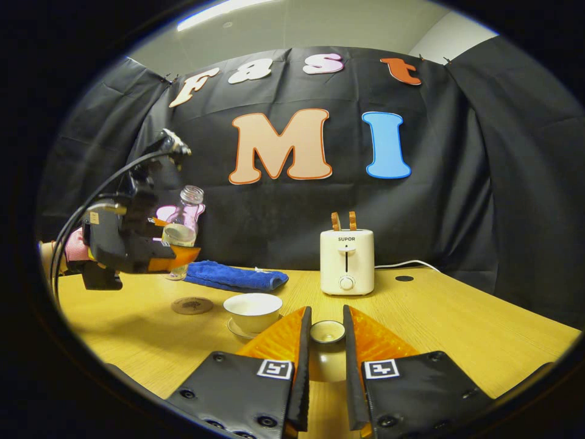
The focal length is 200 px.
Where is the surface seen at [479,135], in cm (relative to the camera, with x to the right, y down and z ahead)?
(70.6, -40.3, 42.8)

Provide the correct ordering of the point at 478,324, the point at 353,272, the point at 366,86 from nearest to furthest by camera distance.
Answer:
the point at 478,324, the point at 353,272, the point at 366,86

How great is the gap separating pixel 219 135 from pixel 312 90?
48.0 centimetres

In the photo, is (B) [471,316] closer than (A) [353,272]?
Yes

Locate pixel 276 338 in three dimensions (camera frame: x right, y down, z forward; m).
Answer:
(-0.012, 0.074, 0.090)

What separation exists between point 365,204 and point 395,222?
0.128 meters

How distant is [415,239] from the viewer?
1.873 feet

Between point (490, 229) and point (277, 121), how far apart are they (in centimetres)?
95.6

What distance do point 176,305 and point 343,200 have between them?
24.66 inches

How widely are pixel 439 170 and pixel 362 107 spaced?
42.5 cm

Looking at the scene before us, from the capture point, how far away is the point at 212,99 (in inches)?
31.95

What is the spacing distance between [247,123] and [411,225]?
808mm

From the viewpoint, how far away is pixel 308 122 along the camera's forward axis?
2.264ft

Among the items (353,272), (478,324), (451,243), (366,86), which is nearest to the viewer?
(478,324)

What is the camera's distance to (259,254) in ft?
2.518

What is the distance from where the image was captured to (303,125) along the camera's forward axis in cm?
69.4

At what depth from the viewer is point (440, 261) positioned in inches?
21.01

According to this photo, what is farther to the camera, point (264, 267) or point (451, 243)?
point (264, 267)

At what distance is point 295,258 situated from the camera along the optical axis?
72.8 cm

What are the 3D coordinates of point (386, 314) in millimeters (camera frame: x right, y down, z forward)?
(163, 198, 284)

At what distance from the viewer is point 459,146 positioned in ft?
1.613

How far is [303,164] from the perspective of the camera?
69.5 centimetres

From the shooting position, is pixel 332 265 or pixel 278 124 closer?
pixel 332 265
